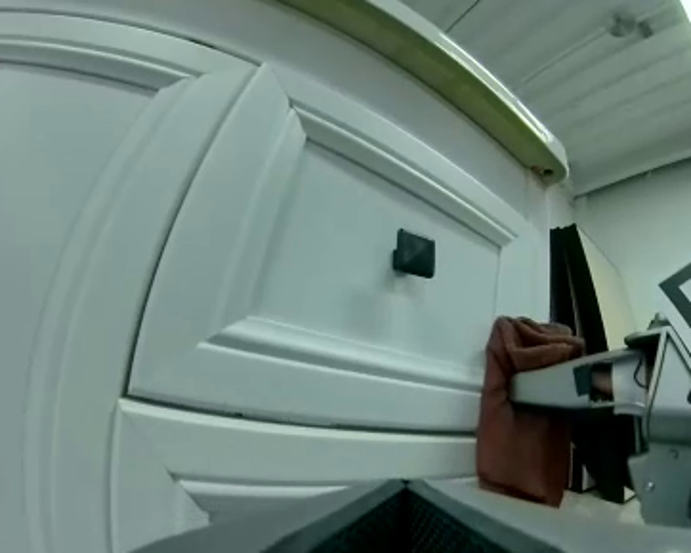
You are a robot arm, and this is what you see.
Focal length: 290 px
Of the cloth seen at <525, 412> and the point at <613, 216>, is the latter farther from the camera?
yes
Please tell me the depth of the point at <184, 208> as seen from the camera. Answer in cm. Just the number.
15
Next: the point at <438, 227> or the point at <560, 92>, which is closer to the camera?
point at <438, 227>
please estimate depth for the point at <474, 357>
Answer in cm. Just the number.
21
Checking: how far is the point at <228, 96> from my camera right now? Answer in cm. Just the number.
18
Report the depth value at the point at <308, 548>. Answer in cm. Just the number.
5
